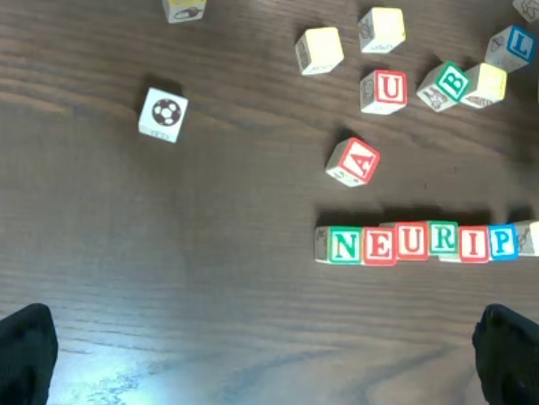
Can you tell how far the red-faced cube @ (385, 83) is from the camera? Roughly 388 millimetres
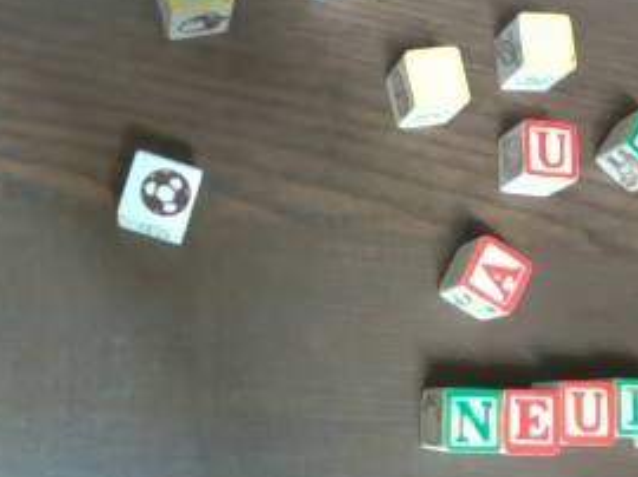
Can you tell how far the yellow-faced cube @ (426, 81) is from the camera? Roughly 375 millimetres
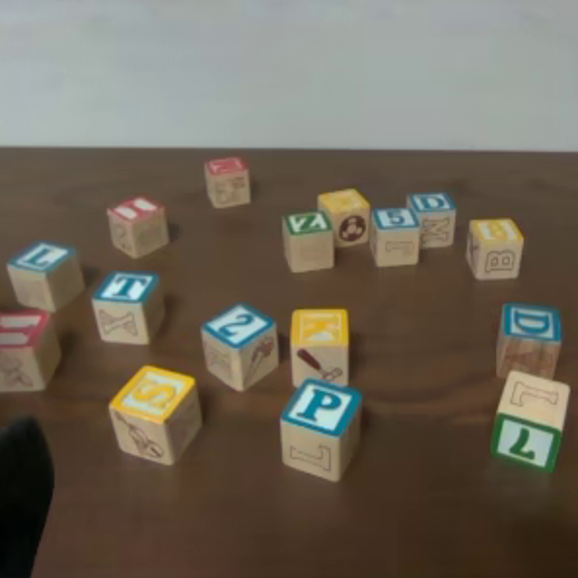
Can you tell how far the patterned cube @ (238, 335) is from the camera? Roughly 333 millimetres
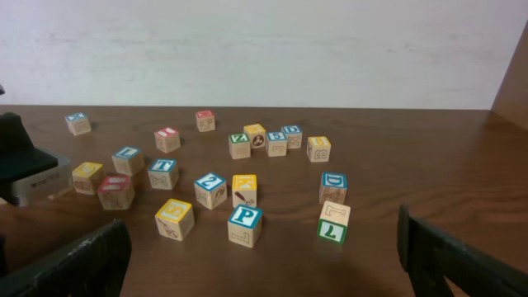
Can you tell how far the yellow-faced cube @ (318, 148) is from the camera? Roughly 427 millimetres
